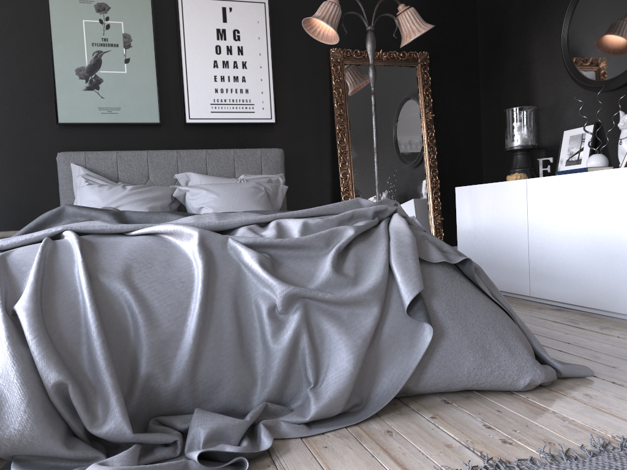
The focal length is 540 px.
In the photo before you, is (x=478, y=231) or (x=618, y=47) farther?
(x=478, y=231)

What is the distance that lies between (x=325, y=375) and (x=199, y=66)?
3417 millimetres

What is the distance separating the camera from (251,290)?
198 cm

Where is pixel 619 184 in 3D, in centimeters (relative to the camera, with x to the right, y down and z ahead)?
(175, -35, 310)

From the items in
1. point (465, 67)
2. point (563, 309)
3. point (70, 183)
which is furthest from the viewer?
point (465, 67)

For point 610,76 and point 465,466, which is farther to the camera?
point 610,76

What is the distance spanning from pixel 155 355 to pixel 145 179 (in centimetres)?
283

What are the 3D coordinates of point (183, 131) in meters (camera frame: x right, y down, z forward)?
(-1.08, -0.96, 4.55)

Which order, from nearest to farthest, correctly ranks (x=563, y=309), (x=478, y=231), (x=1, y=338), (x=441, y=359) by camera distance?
(x=1, y=338), (x=441, y=359), (x=563, y=309), (x=478, y=231)

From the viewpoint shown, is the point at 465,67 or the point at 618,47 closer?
the point at 618,47

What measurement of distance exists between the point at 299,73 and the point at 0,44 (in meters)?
2.36

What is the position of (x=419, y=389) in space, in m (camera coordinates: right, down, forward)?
(0.39, 0.53, 2.01)

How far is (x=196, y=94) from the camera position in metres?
4.52

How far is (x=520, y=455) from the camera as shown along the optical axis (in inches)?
60.9

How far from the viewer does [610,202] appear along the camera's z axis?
10.4 feet

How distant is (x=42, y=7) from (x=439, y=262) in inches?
149

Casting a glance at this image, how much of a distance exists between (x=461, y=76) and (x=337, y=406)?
434 centimetres

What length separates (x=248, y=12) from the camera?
462 cm

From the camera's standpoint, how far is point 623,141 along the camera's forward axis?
3.42 metres

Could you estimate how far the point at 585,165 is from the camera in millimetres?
4043

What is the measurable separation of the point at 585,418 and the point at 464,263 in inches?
29.1

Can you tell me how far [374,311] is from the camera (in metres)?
1.97

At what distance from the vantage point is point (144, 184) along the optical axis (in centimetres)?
431
